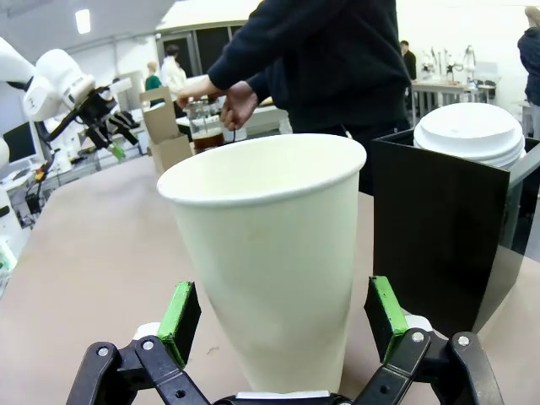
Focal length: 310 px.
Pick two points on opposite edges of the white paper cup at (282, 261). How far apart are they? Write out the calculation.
True span ≈ 6.4 cm
Opposite edges: (189, 251), (352, 269)
Span in pixels = √((352 - 189)² + (269 - 251)²) = 164 px
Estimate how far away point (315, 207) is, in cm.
9.0
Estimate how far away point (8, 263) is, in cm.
66.4
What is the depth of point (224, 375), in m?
0.21
